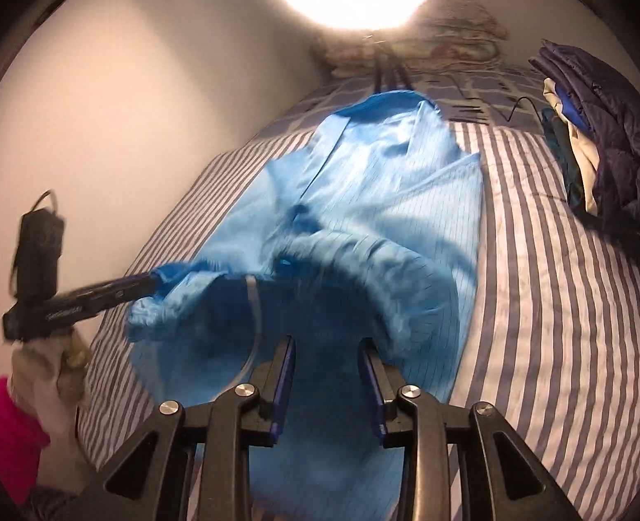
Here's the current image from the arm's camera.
Q: Between pixel (305,96) and pixel (513,403), which is nearer the lens?
A: pixel (513,403)
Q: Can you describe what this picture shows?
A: A blue garment lies on a striped bedspread in front of black gripper jaws, with another black device held at the left, a lit lamp at the far end and a pile of dark clothing at the right.
Q: Quick one: depth of the white wall at pixel (134,113)?
A: 375 mm
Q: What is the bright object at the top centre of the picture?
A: A lit lamp
Q: From this vantage point, how far off is pixel (364,477)?
A: 111 mm
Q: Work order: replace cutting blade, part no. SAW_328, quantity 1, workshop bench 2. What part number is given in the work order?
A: SAW_328
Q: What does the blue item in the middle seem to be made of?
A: It seems to be made of thin woven fabric.
